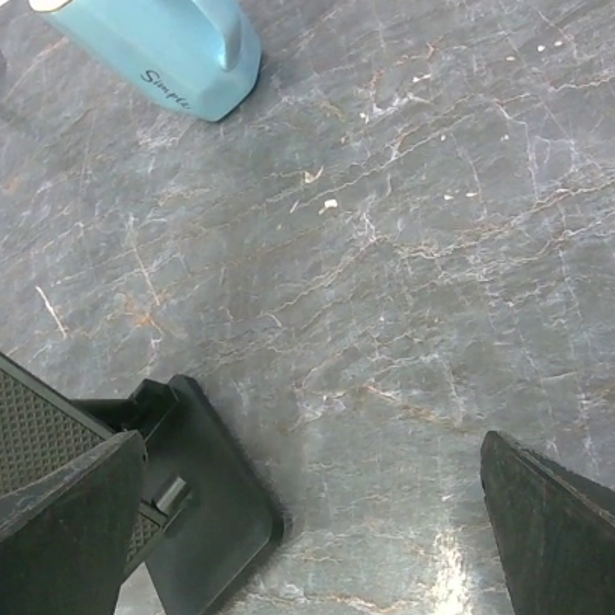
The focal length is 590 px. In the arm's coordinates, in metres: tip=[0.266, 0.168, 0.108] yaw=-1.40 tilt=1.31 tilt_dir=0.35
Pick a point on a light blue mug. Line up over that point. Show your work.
Light blue mug: at (191, 53)
Spot straight below the gripper: (452, 498)
Error right in the picture ≈ -0.101 m
Error up in the picture ≈ 0.237 m
Picture right, in the arm's axes = (cos(yaw), sin(yaw)) = (cos(-1.40), sin(-1.40)) = (0.170, -0.985)
Picture up, in the arm's axes = (-sin(yaw), cos(yaw)) = (0.985, 0.170)
Move = error right * picture right + error up * picture up = -0.101 * (0.170, -0.985) + 0.237 * (0.985, 0.170) = (0.216, 0.140) m
Goal = tip + move = (0.266, 0.168) + (0.216, 0.140) = (0.482, 0.308) m
Length of the move = sqrt(0.216^2 + 0.140^2) = 0.257 m
Already lined up (within 0.02 m)? 0.257 >= 0.02, so no
